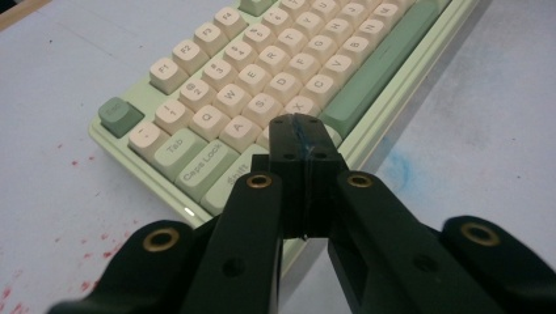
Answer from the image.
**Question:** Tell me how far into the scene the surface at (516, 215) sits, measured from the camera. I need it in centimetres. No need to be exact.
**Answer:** I'd estimate 14cm.

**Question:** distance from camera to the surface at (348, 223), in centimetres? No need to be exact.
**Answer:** The surface at (348, 223) sits about 7cm away.

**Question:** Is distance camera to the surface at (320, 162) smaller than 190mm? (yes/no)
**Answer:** Yes.

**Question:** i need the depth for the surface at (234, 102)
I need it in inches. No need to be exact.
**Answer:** 6in from the camera.

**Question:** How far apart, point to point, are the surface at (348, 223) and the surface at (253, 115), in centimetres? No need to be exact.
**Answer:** It's about 10cm.

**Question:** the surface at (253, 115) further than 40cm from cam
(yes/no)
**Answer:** No.

